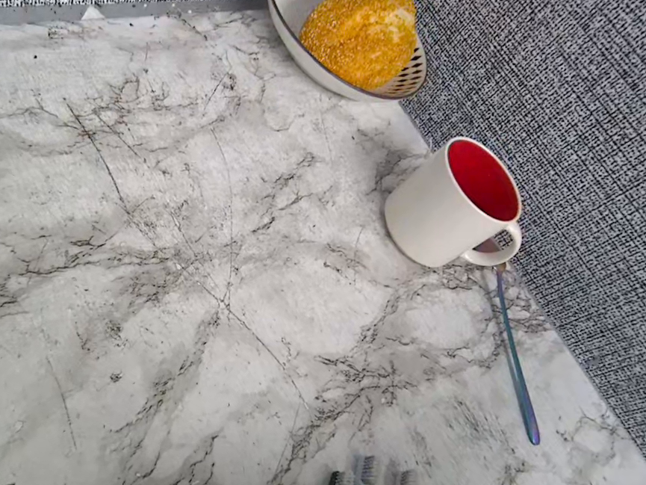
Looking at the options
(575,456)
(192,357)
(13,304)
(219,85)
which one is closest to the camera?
(13,304)

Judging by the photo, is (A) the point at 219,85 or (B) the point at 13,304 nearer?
(B) the point at 13,304

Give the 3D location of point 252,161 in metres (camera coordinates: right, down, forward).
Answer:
(-0.064, -0.066, 0.445)

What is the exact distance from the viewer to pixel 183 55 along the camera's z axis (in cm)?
45.8

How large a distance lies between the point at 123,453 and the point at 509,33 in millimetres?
572

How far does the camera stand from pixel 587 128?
24.03 inches

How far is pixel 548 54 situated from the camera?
615mm

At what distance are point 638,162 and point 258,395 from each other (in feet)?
1.481

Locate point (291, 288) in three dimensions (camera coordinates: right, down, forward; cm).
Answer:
(-2.7, 3.5, 40.2)

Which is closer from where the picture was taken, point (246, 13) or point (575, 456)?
point (575, 456)

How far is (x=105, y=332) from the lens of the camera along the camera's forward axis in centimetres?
29.1

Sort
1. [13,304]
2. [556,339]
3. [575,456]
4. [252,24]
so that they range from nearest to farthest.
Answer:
[13,304] → [575,456] → [252,24] → [556,339]

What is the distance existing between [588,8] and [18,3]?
534 millimetres

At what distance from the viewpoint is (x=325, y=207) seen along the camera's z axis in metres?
0.471

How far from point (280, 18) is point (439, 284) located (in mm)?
280

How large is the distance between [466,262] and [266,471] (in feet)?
1.032

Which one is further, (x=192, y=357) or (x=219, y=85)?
(x=219, y=85)

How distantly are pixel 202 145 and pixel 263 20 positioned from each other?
202 millimetres

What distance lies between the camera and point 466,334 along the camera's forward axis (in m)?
0.502

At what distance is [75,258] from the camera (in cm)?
30.2

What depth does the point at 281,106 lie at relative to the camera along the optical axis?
50.6 centimetres

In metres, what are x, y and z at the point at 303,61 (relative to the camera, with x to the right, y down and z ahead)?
(-0.025, -0.166, 0.524)

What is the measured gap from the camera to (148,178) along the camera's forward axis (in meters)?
0.369
